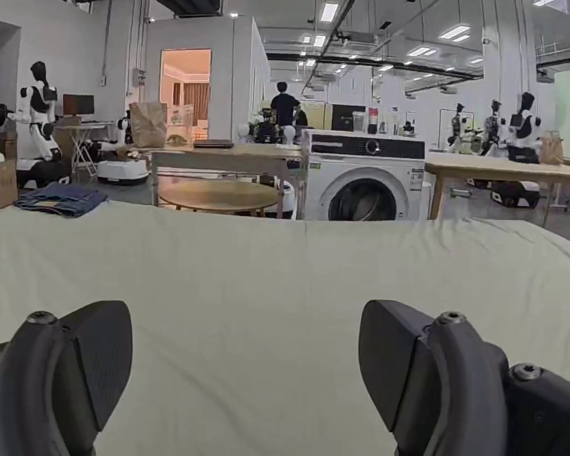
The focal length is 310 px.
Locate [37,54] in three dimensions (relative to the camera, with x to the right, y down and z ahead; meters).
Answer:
(-3.857, -2.561, 3.199)

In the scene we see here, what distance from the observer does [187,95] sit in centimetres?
615.9

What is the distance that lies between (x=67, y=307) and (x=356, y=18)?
9.479 meters

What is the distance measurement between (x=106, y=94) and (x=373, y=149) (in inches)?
223.07

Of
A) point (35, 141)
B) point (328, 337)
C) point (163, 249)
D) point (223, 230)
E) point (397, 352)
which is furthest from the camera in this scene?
point (35, 141)

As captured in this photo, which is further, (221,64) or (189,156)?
(221,64)

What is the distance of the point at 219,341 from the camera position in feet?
1.408

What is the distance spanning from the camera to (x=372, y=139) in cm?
136.1

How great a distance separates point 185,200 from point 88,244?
1.035m

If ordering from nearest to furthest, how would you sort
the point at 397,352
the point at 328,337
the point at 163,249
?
the point at 397,352, the point at 328,337, the point at 163,249

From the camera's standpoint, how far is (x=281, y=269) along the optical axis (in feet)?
2.221

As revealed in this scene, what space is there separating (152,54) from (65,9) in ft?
6.919

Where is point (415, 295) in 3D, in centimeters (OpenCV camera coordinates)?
(26.0, 14.1, 58.8)

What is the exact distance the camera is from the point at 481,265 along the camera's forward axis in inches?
27.65

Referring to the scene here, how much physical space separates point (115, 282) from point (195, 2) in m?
5.886

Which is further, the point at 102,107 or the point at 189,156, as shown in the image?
the point at 102,107

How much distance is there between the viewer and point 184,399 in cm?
32.0

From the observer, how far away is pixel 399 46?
725.7 cm

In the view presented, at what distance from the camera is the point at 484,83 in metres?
5.321

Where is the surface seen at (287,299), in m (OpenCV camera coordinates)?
(0.006, 0.131, 0.557)

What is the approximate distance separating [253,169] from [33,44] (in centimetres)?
464.8

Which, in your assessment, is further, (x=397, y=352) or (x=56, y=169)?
(x=56, y=169)

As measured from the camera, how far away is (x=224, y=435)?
0.931 ft
